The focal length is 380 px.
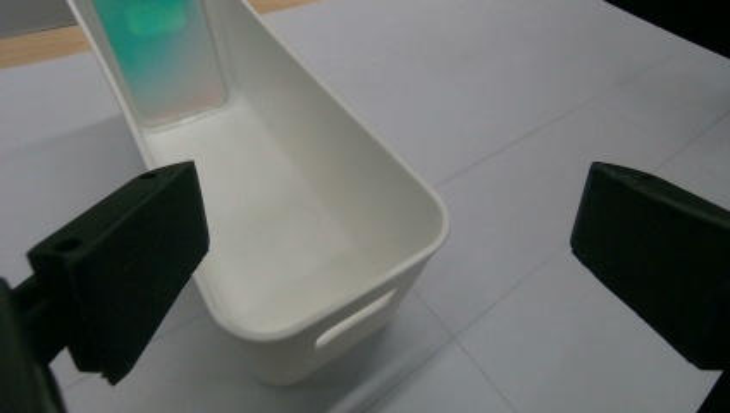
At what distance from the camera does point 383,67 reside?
0.38m

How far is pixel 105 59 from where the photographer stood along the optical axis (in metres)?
0.26

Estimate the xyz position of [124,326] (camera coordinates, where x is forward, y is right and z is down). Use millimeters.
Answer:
(62, -40, 20)

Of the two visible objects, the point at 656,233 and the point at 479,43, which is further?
the point at 479,43

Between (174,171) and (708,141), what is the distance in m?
0.48

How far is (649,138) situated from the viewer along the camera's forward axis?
0.36 m

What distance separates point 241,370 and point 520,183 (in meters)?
0.24

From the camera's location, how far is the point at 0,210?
0.23 meters

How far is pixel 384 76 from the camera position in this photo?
374 millimetres

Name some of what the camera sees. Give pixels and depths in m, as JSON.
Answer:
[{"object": "flat translucent packet", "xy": [159, 52], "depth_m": 0.287}]

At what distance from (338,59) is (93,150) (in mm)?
233

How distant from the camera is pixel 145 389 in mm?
183

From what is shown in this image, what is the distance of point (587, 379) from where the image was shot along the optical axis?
0.21 metres

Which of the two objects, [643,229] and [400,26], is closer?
[643,229]

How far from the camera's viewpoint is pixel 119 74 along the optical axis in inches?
10.94

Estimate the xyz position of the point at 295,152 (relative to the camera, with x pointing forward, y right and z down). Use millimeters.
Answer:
(269, -50, -39)

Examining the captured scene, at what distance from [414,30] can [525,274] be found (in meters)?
0.32

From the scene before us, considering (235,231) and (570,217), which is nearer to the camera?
(235,231)
